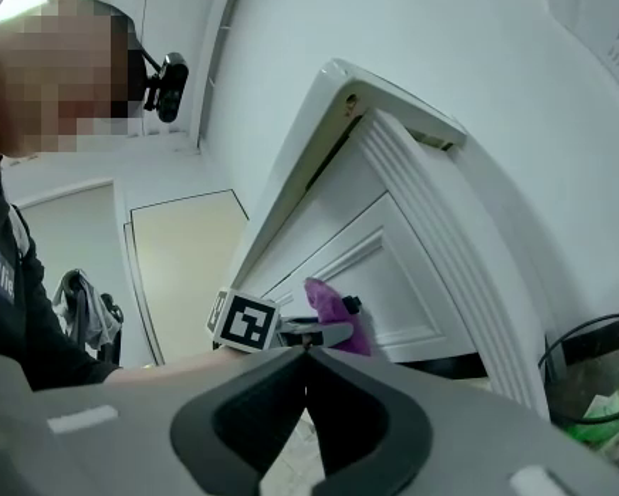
Estimate the distance between the camera and the cabinet located at [395, 250]. Roughly is fine.
26 centimeters
the cloth located at [334, 303] further from lens than the surface at [366, 201]
Yes
Is the surface at [378, 316] more distant from the camera than 40 centimeters?
No
Quick one: depth of the surface at [156, 174]? Roughly is fine.
204 centimeters
Please determine how far apart the cloth located at [334, 303] and the surface at [216, 253] are. Roughly is fine.
147 centimeters
does the surface at [349, 219] exceed 70 centimeters in distance from the camera
No
How far away does the surface at [493, 182] sit from the point where this was shot? Roughly is fine.
46 centimeters
